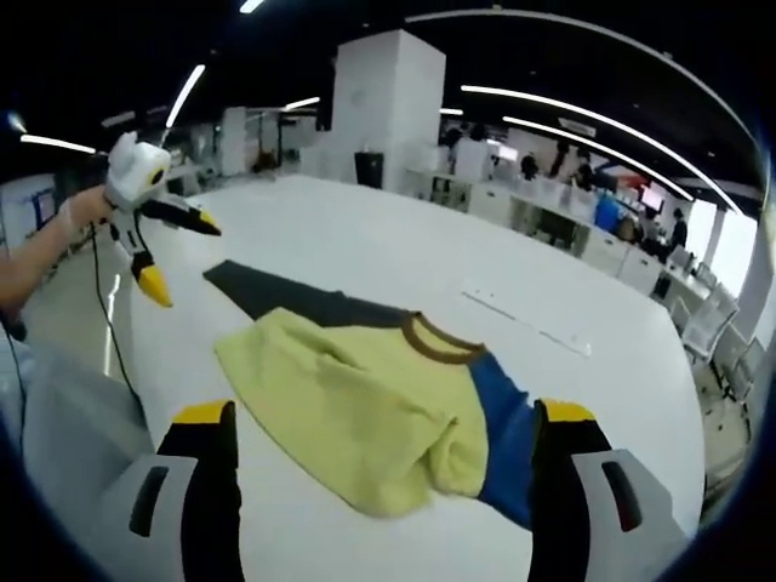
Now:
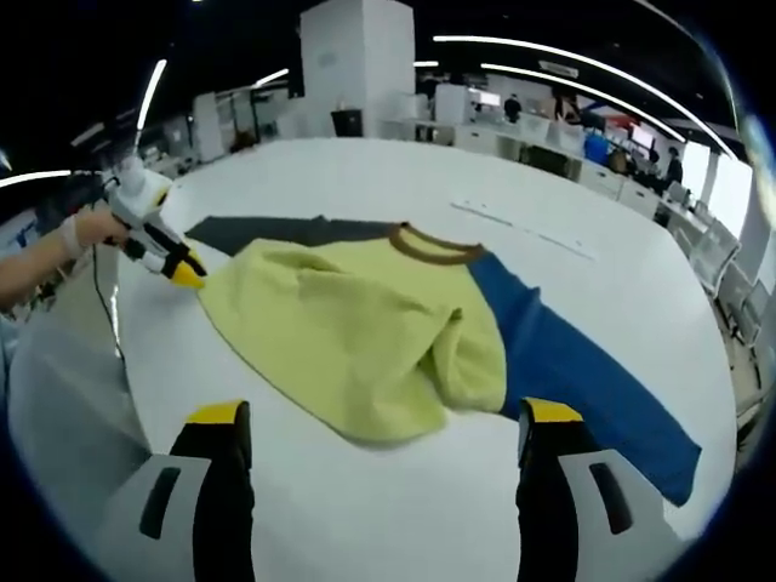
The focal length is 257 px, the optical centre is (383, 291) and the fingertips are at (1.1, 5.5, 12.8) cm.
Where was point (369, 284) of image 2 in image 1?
[383, 385]
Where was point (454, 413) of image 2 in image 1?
[441, 496]
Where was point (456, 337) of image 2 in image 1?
[451, 439]
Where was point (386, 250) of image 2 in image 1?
[398, 342]
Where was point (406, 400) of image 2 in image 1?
[405, 485]
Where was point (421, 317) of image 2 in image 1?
[424, 421]
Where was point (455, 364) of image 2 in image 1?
[446, 460]
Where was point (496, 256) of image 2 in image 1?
[495, 357]
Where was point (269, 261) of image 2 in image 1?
[291, 337]
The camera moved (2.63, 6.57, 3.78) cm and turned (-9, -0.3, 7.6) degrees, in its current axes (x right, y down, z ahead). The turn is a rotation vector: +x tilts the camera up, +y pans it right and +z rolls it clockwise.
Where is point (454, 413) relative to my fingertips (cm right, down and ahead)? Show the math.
In image 1: (441, 496)
Lens distortion: too large to triangulate
Depth ≈ 17.5 cm
Right of the camera ≈ 5.4 cm
Down from the camera ≈ 9.3 cm
Offset = (right, down, depth) − fingertips = (5.4, 9.3, 17.5) − (1.1, 5.5, 12.8) = (4.3, 3.8, 4.7) cm
Would closing now pinch that exact spot? no
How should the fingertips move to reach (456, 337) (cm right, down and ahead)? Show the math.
In image 1: (451, 439)
Lens distortion: too large to triangulate
Depth ≈ 20.7 cm
Right of the camera ≈ 6.1 cm
Down from the camera ≈ 3.9 cm
Offset = (right, down, depth) − fingertips = (6.1, 3.9, 20.7) − (1.1, 5.5, 12.8) = (5.0, -1.6, 7.9) cm
Would closing now pinch that exact spot? no
